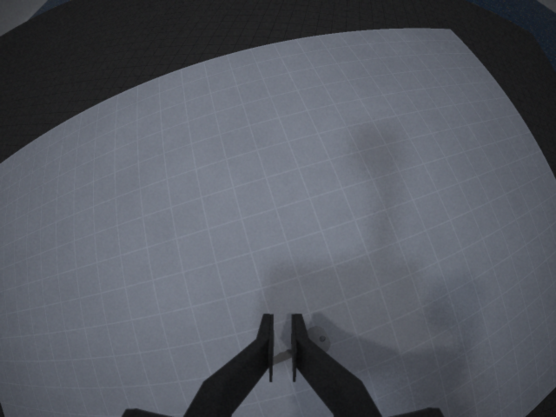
1. From where this photo was taken, how far away is point <498, 148>?
20 cm.
2. Estimate the camera's range to point <281, 286>.
17 cm.
3. Check whether the distance from the camera to the key at <314, 336> is below 24 cm. True or false?
True.
4. Need to know if point <228, 270> is further from the camera than point <154, 21>. True or false?
False.
